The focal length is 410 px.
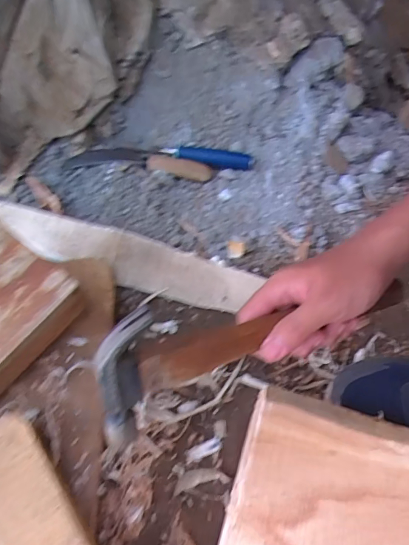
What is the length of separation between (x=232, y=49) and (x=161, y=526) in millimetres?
609

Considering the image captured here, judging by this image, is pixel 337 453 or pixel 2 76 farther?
pixel 2 76

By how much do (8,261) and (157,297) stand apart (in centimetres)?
18.1

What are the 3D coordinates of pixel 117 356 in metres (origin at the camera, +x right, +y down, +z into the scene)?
(-0.056, 0.054, 0.262)

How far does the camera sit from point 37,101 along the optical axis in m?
0.542

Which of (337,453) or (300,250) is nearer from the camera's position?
(337,453)

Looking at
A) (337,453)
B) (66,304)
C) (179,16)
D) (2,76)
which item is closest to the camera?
(337,453)

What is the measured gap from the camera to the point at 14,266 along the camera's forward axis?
14.67 inches

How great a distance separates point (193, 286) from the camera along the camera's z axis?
0.504 metres

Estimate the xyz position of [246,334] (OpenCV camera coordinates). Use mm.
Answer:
(33, 48, 314)

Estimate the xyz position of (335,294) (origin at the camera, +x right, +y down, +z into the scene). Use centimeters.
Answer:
(9.8, 1.6, 30.1)

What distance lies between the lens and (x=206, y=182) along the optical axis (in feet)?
1.902

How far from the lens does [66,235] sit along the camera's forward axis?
0.506 meters

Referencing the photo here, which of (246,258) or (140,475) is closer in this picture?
(140,475)

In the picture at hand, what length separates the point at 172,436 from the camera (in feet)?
1.405

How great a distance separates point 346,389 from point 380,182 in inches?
12.42

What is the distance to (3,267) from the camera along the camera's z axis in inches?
14.66

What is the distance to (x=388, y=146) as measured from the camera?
24.84 inches

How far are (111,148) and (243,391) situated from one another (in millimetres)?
384

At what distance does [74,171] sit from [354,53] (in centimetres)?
43.2

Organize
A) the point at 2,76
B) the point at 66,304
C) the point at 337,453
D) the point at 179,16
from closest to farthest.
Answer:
1. the point at 337,453
2. the point at 66,304
3. the point at 2,76
4. the point at 179,16

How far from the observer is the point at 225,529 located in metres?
0.287

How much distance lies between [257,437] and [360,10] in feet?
1.936
